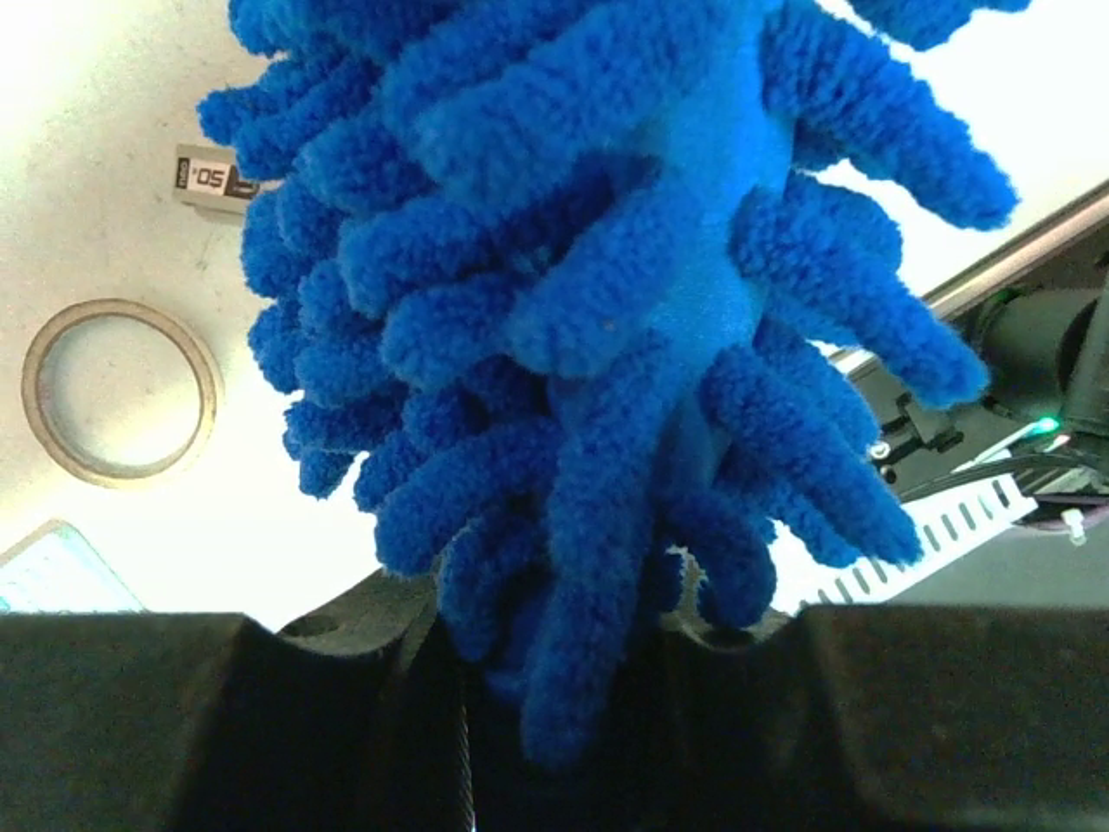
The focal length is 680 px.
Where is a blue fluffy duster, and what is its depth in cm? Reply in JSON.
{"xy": [551, 252], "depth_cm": 7.3}
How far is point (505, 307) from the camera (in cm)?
7.3
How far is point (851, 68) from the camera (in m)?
0.069
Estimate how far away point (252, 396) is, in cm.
33.5
